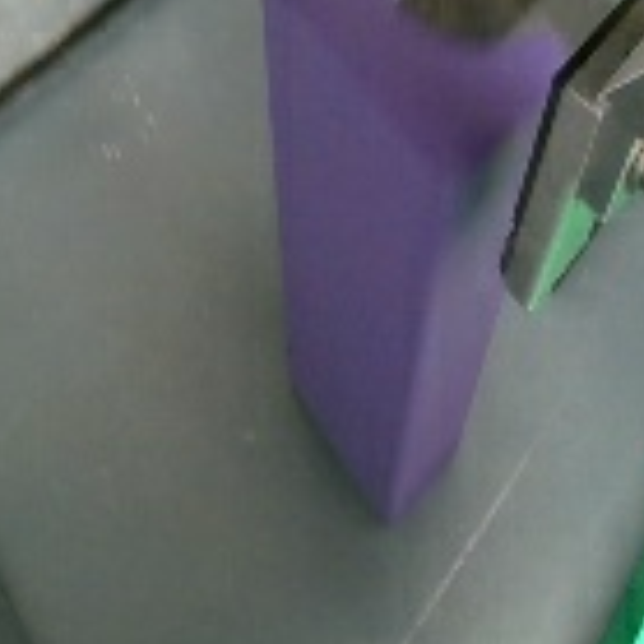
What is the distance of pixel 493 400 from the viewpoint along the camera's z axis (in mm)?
276

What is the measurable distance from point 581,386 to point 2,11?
10.90 inches

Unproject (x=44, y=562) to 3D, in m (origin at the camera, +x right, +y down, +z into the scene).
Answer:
(-0.095, 0.062, 0.254)

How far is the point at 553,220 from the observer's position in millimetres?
121

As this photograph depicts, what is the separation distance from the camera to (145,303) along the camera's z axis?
0.292m

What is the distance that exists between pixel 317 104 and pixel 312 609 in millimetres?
142

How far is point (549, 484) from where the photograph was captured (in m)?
0.264

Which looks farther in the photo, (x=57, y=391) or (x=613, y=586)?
(x=57, y=391)

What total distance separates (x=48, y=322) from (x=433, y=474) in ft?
0.509

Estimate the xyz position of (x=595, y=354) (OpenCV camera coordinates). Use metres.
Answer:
(0.106, 0.009, 0.283)

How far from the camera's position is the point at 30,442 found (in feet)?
0.886

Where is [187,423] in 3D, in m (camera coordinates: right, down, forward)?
(-0.050, 0.028, 0.273)

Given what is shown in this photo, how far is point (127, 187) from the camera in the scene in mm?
313

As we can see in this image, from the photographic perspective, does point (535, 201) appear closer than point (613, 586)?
Yes

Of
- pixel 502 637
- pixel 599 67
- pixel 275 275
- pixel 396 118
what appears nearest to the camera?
pixel 599 67

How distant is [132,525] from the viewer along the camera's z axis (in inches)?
10.20

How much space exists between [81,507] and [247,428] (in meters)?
0.062

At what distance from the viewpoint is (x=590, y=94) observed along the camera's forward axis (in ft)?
0.341

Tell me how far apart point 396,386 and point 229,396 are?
0.102 metres

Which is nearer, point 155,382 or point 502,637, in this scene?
point 502,637

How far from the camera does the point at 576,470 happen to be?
266 millimetres

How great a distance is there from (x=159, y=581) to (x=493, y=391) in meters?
0.130

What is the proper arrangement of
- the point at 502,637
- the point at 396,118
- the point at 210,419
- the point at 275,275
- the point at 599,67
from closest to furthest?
the point at 599,67 → the point at 396,118 → the point at 502,637 → the point at 210,419 → the point at 275,275
